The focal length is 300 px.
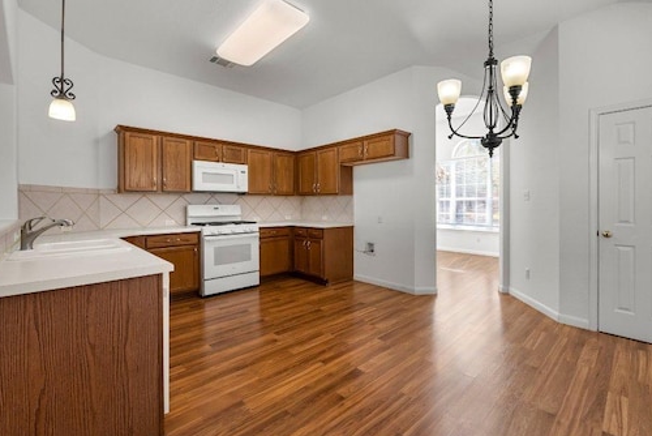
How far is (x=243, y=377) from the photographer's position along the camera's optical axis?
2192 mm

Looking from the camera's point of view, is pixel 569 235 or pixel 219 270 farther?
pixel 219 270

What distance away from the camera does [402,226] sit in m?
4.05

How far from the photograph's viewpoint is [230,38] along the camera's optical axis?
3152mm

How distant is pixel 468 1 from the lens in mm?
2473

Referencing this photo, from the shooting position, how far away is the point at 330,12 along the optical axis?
2778mm

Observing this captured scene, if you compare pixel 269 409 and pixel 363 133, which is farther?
pixel 363 133

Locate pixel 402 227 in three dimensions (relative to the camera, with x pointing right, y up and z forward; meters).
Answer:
(1.08, -0.12, 4.05)

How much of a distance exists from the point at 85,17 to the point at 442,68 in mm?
3971

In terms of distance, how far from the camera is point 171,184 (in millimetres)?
4143

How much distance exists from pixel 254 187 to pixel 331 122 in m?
1.68

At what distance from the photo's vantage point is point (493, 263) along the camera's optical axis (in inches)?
232

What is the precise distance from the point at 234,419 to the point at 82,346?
2.80 ft

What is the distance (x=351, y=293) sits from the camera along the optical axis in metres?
4.05

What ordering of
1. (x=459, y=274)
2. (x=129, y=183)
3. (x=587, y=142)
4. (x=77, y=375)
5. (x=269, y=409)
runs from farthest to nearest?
(x=459, y=274)
(x=129, y=183)
(x=587, y=142)
(x=269, y=409)
(x=77, y=375)

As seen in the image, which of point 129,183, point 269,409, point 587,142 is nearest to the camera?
point 269,409

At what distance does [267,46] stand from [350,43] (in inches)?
35.8

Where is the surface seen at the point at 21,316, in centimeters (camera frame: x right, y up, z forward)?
(-116, -37, 133)

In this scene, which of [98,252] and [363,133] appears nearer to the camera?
[98,252]

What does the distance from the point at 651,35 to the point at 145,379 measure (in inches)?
170

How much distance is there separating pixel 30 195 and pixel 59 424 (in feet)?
9.94

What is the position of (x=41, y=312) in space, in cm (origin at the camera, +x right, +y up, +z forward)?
(-112, -37, 136)

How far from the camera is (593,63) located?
2481 millimetres
